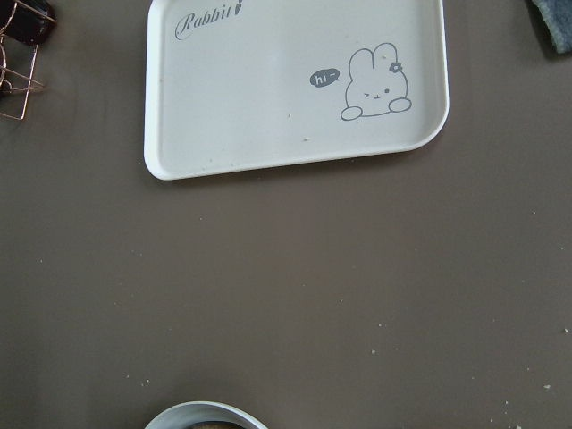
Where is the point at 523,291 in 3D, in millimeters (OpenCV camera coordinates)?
(166, 55, 291)

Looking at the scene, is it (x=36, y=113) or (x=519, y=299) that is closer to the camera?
(x=519, y=299)

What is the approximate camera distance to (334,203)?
358 millimetres

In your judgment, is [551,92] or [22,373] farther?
[22,373]

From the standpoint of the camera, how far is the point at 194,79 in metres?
0.44

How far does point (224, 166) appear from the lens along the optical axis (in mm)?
408

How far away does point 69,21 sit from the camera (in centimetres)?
54.1

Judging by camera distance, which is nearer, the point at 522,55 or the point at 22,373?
the point at 522,55

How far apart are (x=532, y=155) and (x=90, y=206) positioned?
17.87 inches

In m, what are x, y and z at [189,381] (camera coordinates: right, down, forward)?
(-0.096, 0.165, 0.406)

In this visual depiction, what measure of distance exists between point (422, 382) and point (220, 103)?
0.31m

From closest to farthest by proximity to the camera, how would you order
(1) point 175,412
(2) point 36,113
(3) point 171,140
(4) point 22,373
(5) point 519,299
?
(5) point 519,299 < (1) point 175,412 < (3) point 171,140 < (4) point 22,373 < (2) point 36,113

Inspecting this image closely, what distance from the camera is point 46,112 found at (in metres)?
0.55

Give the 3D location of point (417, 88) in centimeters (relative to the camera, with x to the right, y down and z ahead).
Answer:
(10.6, -10.1, 33.4)

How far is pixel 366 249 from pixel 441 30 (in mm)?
183

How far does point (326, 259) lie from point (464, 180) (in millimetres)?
127

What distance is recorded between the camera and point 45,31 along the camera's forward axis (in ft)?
1.78

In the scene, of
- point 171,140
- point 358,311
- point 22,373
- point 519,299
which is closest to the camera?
point 519,299

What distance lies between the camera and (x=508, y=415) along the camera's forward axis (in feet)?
0.94

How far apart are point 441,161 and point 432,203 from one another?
34mm

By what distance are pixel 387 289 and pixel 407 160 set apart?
0.10 m

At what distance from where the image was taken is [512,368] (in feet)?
0.95

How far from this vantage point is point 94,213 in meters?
0.49
